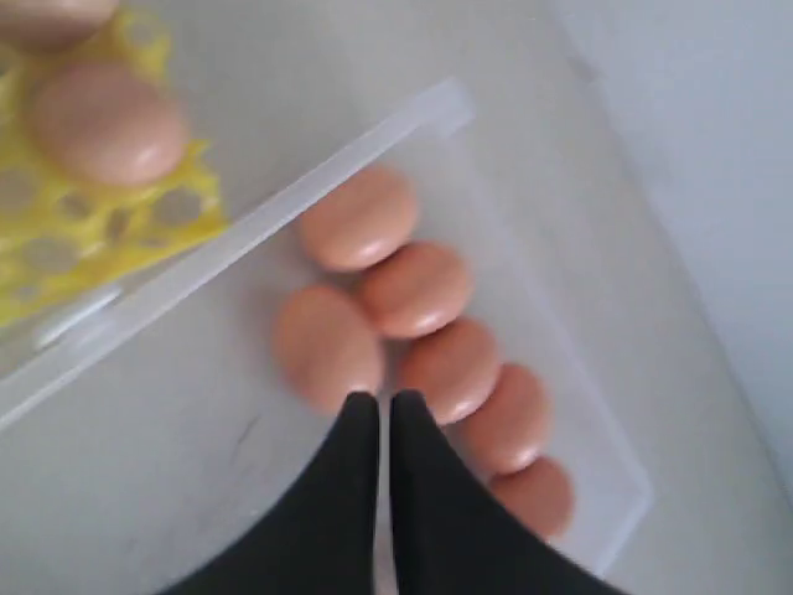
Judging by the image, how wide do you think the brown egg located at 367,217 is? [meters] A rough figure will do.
~0.03 m
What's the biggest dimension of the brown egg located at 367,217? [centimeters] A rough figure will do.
~5 cm
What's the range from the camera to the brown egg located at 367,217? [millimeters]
~248 mm
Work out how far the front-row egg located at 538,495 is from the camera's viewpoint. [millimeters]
~297 mm
